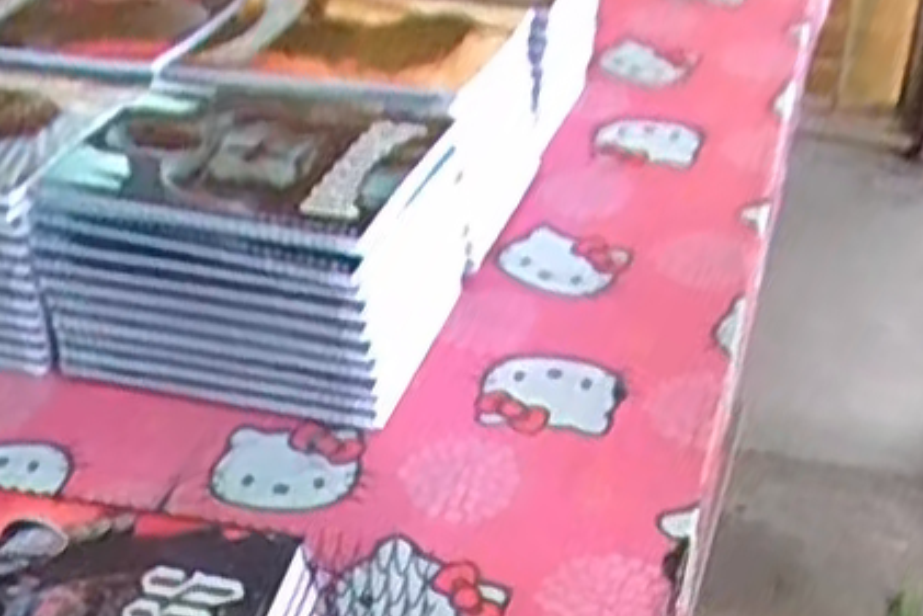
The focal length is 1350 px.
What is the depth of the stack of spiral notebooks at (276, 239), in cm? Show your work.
Edge pixels: (34, 256), (466, 256)
True span ~ 25.1 cm
Apparent span = 466 - 34 = 432 px
Distance from the camera = focal length * true span / apparent span = 1350 * 25.1 / 432 = 78.4 cm
